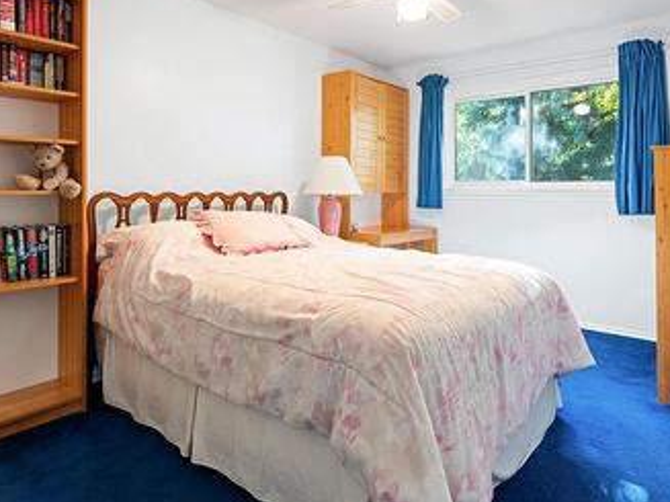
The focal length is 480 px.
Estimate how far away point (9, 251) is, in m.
2.293
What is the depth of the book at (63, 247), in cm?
248.2
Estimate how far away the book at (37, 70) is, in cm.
242.8
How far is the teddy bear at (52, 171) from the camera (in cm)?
240.2
